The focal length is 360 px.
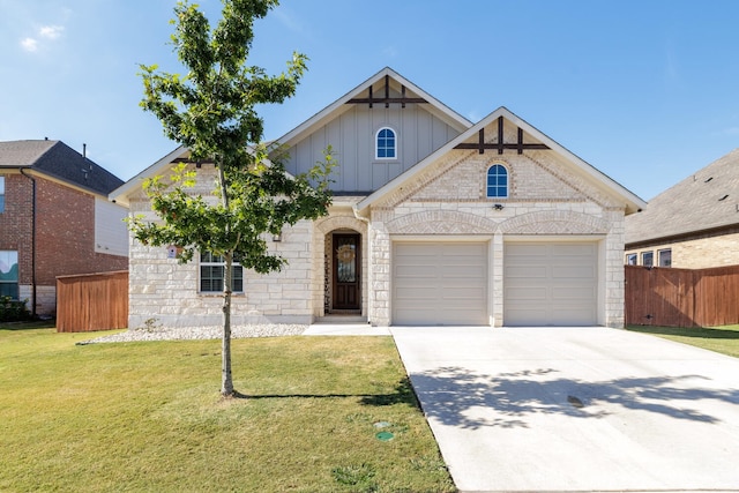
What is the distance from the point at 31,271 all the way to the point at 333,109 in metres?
14.3

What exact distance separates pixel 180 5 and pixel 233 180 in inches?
97.5

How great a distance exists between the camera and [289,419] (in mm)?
4492

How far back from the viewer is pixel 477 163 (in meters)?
10.6

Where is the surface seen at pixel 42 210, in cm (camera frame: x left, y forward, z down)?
(1408, 1532, -154)

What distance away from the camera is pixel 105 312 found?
455 inches

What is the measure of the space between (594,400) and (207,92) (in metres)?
7.22

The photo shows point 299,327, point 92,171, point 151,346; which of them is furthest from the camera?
point 92,171

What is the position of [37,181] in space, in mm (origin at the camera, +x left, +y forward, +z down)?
(14190, 15227, -2764)

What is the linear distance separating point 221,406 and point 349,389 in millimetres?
1848

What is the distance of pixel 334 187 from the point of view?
12453mm

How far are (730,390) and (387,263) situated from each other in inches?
290

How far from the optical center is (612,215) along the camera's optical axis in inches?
415

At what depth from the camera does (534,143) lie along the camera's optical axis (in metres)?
10.4

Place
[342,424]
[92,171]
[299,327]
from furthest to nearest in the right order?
[92,171]
[299,327]
[342,424]

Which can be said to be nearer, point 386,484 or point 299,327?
point 386,484

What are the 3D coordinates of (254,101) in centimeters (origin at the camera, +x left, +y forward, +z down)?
(177, 549, -224)

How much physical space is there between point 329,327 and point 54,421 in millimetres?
6855

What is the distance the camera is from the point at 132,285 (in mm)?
11031

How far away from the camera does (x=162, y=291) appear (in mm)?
11055

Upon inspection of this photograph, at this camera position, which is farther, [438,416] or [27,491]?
[438,416]

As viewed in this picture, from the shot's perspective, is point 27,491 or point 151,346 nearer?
point 27,491

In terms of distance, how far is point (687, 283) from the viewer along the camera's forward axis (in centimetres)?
1207
